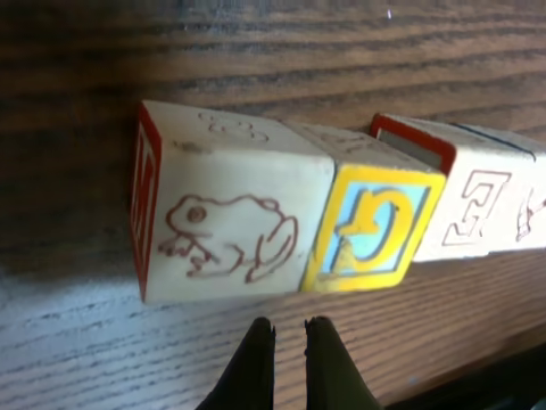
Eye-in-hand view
Q1. Less than 0.2 m from the camera: is that where the spot at (274, 64) is?
A. No
B. Yes
A1. B. Yes

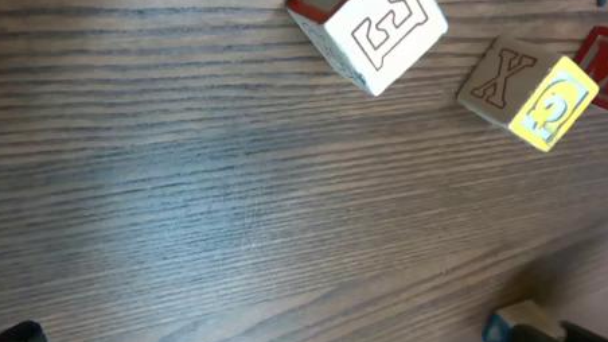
Q2. Less than 0.1 m from the camera: is that where the spot at (521, 251) is?
A. No
B. Yes
A2. A. No

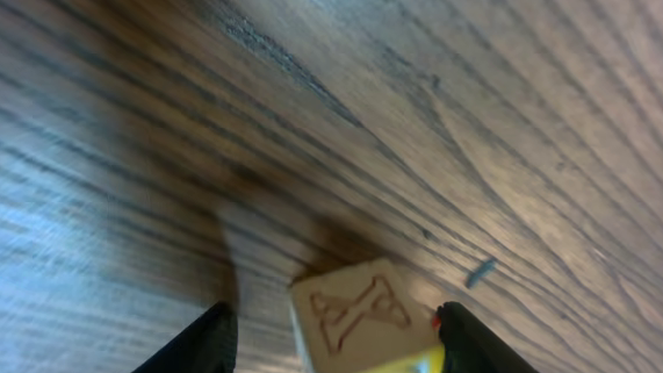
Q3. Less than 0.06 m from the camera: is that where the spot at (365, 135) is?
A. No
B. Yes
A3. A. No

